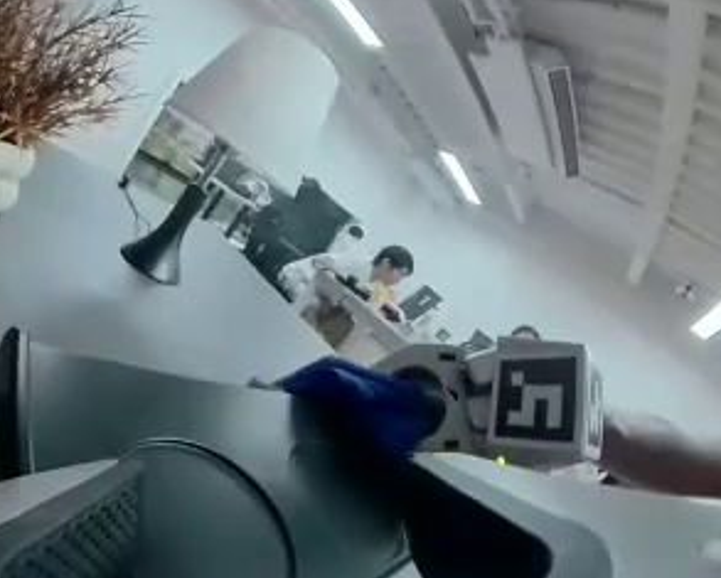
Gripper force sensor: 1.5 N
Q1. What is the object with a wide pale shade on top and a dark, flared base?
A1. It is a table lamp.

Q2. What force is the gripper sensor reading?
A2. 1.5 N

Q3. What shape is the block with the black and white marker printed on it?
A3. Roughly a cube

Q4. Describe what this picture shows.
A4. A tilted view of a bright indoor workspace shows a gripper in the foreground near something blue, with a lamp, a dried plant and a person seated at a desk beyond.

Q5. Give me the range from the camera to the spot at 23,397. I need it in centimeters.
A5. approximately 9.3 centimeters

